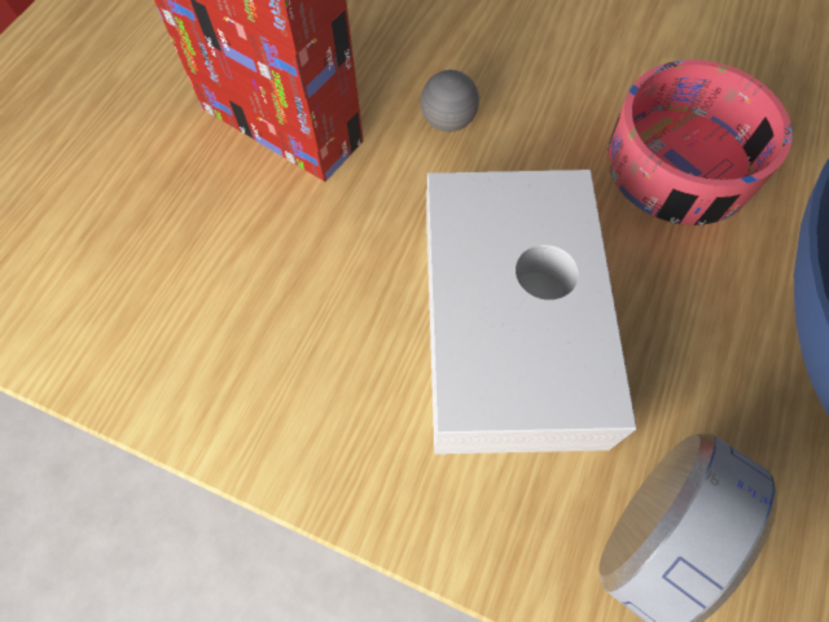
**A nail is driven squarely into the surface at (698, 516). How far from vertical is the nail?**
8°

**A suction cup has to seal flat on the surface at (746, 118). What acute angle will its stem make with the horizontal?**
1°

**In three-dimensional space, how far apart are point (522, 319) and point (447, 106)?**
0.163 meters

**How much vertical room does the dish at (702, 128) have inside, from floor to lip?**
0.040 meters

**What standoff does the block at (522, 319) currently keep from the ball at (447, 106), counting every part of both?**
0.060 meters

